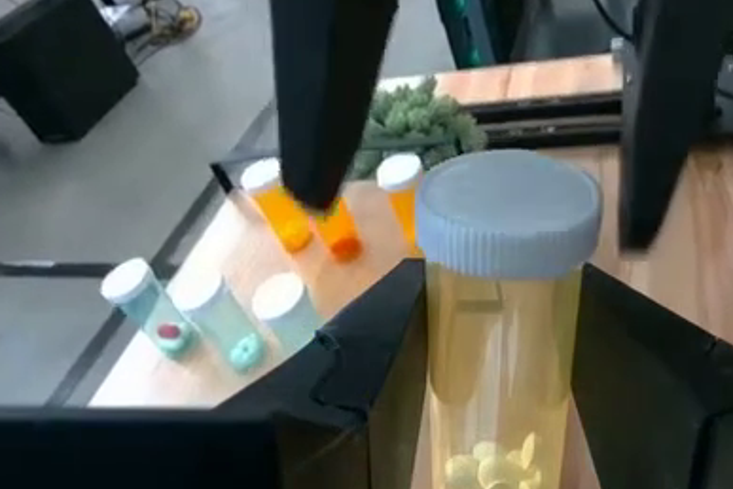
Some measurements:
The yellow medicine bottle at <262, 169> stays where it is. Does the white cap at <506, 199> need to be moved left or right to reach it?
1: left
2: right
1
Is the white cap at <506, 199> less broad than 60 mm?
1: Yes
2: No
1
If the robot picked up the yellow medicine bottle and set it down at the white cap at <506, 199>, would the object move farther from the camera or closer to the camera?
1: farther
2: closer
2
